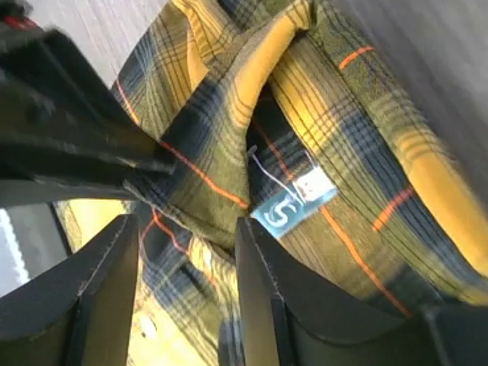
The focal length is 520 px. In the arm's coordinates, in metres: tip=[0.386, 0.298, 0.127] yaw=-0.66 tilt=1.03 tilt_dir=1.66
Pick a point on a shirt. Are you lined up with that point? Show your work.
Shirt: at (351, 139)
Spot straight below the gripper: (339, 185)
Gap right in the image ~ 0.004 m
Gap up in the image ~ 0.019 m
Image right, in the arm's axes = (cos(yaw), sin(yaw)) = (cos(-0.66), sin(-0.66)) = (0.790, -0.613)
Image up, in the arm's axes = (-sin(yaw), cos(yaw)) = (0.613, 0.790)
Move = gap right * image right + gap up * image up = 0.004 * (0.790, -0.613) + 0.019 * (0.613, 0.790) = (0.015, 0.013) m
New position = tip + move = (0.386, 0.298) + (0.015, 0.013) = (0.401, 0.311) m
Distance to move = sqrt(0.015**2 + 0.013**2) = 0.01985 m
Lined up (within 0.02 m)? 0.01985 < 0.02, so yes
